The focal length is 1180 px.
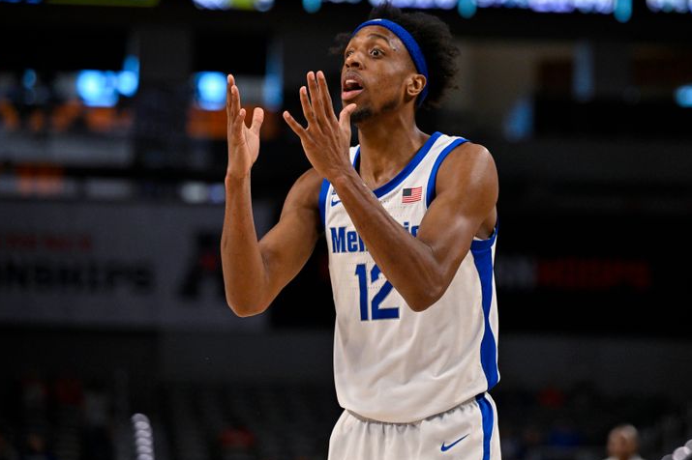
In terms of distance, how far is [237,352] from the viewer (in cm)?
2063

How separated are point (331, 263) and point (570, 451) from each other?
12.1 meters

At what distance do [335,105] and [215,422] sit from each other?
472 centimetres

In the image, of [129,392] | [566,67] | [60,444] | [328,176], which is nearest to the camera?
[328,176]

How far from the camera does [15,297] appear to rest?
17.0 metres

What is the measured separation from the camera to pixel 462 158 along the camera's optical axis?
367 centimetres

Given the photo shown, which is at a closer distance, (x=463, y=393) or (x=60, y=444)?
(x=463, y=393)

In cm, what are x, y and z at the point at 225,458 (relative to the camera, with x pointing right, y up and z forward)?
(-152, -290, 1499)

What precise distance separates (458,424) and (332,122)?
39.6 inches

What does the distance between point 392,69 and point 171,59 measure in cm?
1728

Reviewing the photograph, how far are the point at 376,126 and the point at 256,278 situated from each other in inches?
25.0

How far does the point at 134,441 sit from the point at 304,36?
340 inches

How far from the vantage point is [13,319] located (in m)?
17.0

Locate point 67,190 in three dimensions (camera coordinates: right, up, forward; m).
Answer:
(-4.03, 0.57, 17.11)

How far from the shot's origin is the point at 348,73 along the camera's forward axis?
3.75m

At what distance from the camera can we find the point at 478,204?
3533mm

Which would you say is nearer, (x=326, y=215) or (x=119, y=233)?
(x=326, y=215)

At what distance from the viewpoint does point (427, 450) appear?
3.55 meters

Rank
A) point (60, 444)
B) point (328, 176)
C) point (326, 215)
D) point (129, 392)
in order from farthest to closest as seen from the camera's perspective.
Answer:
point (129, 392)
point (60, 444)
point (326, 215)
point (328, 176)

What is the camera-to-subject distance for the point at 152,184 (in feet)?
56.5

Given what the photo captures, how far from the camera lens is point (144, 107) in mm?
16524

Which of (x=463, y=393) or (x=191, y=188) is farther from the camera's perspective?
(x=191, y=188)

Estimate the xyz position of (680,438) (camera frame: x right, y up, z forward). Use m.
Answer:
(4.38, -2.73, 15.38)
